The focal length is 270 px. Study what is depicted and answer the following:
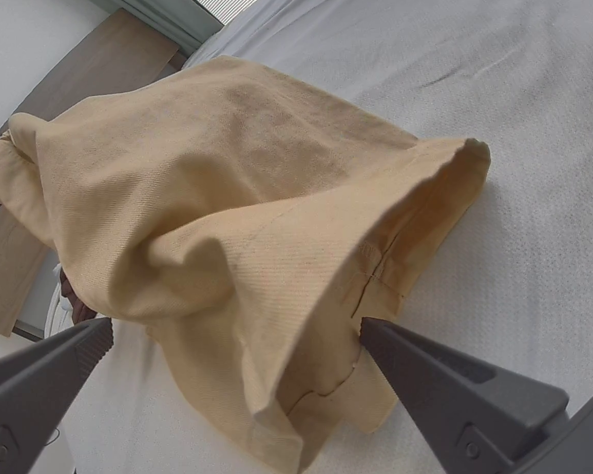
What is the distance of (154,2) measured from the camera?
80.0 centimetres

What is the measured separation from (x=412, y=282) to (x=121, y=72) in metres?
1.314

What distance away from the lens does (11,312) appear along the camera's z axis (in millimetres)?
550

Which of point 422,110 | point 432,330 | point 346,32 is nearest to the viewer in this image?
point 432,330

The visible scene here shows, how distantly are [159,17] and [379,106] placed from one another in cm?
136.3

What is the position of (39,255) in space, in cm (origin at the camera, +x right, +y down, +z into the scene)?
(-83.7, 10.4, 63.4)

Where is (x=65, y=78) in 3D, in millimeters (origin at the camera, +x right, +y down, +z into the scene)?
(-899, -609, 673)

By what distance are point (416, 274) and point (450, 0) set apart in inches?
9.28

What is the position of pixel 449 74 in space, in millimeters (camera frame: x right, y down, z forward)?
(108, -101, 150)

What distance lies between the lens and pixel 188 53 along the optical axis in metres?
1.097

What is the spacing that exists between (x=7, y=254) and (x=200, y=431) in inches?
36.93

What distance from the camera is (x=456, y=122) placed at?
138mm

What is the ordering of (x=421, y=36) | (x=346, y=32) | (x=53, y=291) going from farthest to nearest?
1. (x=53, y=291)
2. (x=346, y=32)
3. (x=421, y=36)

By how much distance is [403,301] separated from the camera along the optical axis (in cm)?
12.7

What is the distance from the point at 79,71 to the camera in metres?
0.714

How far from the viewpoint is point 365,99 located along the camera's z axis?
194 mm

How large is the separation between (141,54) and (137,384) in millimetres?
1348

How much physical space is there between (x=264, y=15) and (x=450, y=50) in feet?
2.083

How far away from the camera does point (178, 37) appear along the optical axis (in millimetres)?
999

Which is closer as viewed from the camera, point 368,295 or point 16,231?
point 368,295

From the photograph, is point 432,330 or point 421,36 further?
point 421,36

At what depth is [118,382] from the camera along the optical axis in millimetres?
243

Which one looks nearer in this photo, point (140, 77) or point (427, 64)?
point (427, 64)
